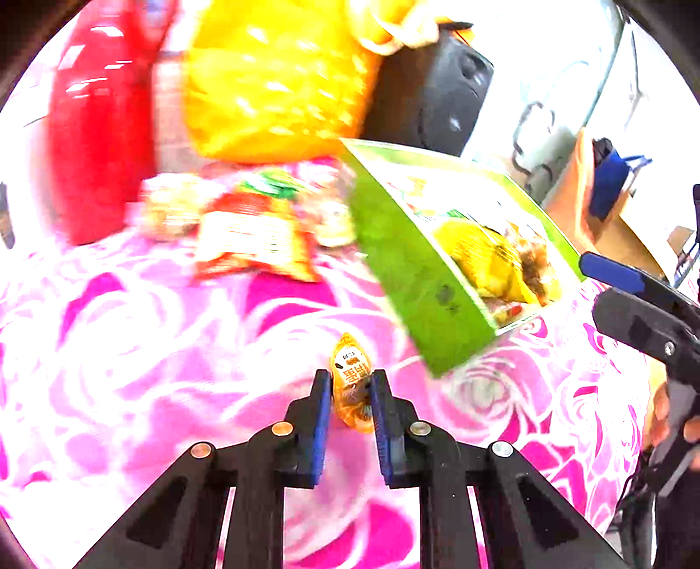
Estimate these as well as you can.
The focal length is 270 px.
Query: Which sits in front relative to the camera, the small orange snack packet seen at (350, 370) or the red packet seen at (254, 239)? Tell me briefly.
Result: The small orange snack packet is closer to the camera.
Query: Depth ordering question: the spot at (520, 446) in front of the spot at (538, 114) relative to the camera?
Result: Yes
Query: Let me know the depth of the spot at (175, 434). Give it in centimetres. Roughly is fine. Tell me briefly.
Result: That's 11 centimetres.
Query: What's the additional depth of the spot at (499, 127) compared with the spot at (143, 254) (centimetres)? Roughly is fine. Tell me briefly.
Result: My estimate is 33 centimetres.
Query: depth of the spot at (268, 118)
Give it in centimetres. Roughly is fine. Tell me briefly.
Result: Maybe 22 centimetres.
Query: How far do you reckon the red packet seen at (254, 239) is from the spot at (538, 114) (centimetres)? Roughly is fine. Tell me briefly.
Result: ~88 centimetres
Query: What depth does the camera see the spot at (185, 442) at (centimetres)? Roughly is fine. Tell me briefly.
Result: Roughly 11 centimetres from the viewpoint.
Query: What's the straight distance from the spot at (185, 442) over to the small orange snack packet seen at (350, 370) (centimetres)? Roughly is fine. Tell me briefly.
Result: Best guess: 9 centimetres.
